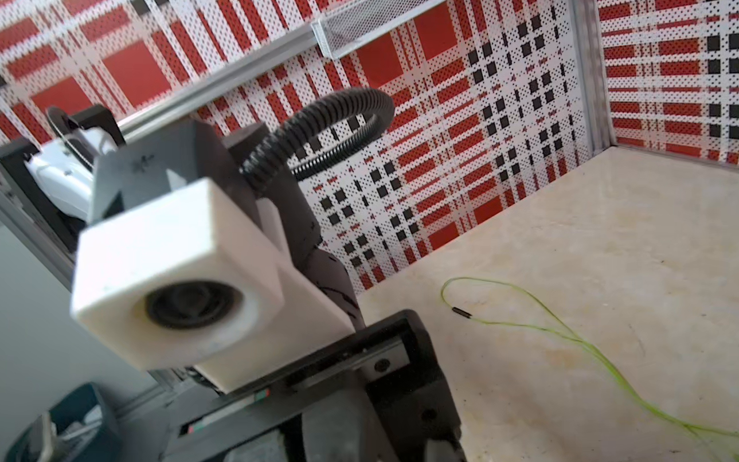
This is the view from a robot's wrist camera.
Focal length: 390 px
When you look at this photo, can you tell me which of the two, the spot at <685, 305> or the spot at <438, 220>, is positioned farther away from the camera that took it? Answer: the spot at <438, 220>
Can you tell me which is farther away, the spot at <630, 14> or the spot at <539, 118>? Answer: the spot at <539, 118>
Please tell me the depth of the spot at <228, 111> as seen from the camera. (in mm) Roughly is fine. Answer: approx. 668 millimeters
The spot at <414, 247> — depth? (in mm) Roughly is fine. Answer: approx. 848 millimeters
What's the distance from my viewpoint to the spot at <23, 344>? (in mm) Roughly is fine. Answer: approx. 718 millimeters
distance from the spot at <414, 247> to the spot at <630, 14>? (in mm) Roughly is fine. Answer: approx. 557 millimeters
